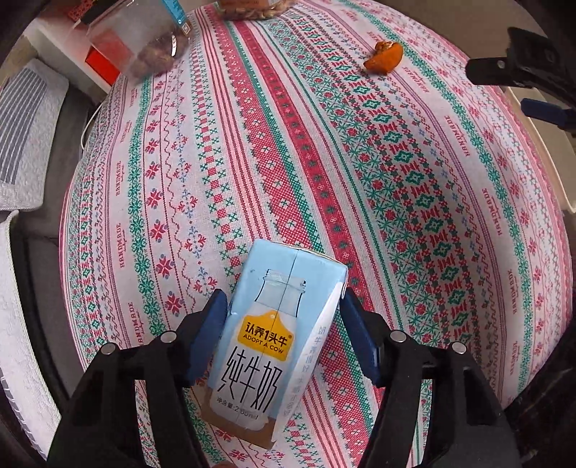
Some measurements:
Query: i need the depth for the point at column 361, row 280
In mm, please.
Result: 133 mm from the camera.
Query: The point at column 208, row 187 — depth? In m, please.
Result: About 0.153 m.
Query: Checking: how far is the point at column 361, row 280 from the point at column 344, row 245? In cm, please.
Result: Around 2.5 cm, point to point.
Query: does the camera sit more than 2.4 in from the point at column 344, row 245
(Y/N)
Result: Y
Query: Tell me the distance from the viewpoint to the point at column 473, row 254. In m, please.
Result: 0.120 m.
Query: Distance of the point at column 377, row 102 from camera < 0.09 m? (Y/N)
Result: N
